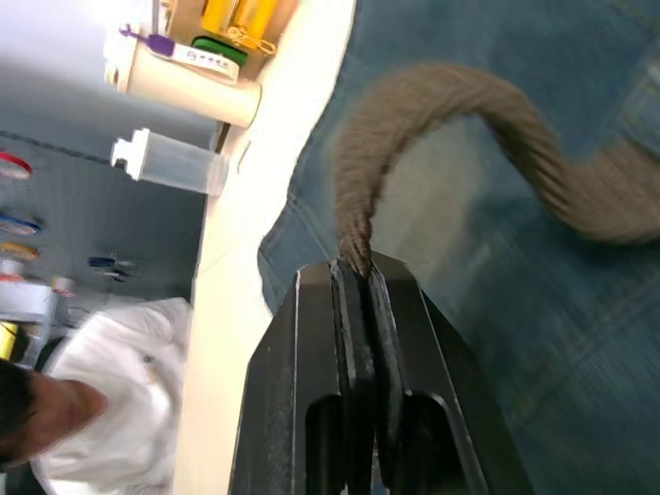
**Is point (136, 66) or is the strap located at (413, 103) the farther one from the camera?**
point (136, 66)

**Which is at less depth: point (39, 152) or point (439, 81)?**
point (439, 81)

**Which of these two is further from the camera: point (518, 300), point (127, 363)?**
point (127, 363)

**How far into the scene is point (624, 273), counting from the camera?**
11.1cm

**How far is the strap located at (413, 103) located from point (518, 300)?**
10.1cm

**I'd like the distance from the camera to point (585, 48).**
13.1cm

